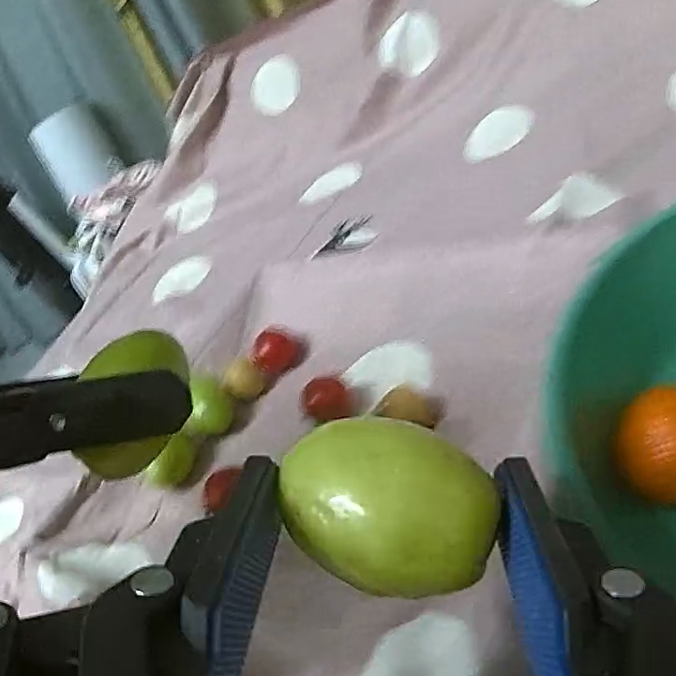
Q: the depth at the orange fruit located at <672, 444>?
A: It's roughly 0.170 m from the lens.
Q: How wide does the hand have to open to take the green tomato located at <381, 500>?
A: Roughly 0.043 m.
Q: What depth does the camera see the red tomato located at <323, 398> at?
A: It's about 0.300 m away.
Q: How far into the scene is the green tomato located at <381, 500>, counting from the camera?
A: Close to 0.100 m.
